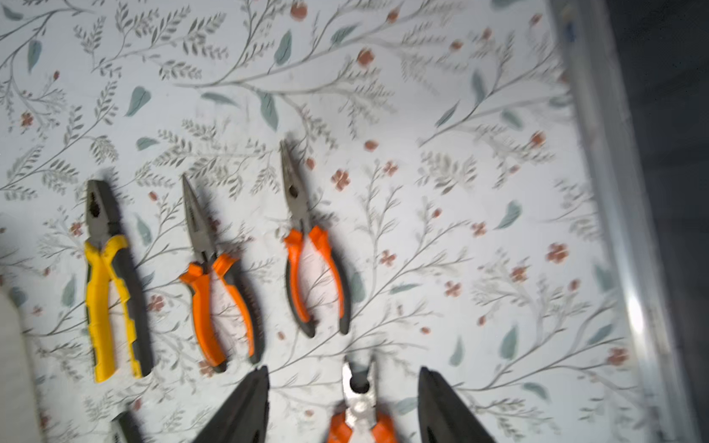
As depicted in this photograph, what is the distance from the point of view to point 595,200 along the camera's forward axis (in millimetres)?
250

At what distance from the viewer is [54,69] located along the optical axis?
272 millimetres

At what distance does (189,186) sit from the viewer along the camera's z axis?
0.819 ft

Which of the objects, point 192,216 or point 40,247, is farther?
point 40,247

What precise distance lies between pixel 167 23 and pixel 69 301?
26.9cm

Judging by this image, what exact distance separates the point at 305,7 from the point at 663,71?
317mm

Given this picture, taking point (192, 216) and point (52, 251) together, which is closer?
point (192, 216)

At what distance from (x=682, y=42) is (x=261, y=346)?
42.2 centimetres

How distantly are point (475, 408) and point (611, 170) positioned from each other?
22.8 cm

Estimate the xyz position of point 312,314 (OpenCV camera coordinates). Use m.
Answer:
(-0.039, 0.079, 0.262)

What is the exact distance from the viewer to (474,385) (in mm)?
255

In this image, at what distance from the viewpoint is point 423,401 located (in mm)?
98

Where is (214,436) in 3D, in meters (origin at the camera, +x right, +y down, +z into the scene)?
(-0.031, 0.045, 0.062)

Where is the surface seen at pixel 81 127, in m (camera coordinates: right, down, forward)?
(-0.267, -0.085, 0.271)

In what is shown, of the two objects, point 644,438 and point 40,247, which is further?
point 40,247

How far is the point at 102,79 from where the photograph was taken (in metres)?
0.270

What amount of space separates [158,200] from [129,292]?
83mm

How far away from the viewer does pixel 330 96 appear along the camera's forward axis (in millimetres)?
261

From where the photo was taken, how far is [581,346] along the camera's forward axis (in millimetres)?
251

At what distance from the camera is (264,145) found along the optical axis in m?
0.263

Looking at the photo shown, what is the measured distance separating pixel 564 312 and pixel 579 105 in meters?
0.167
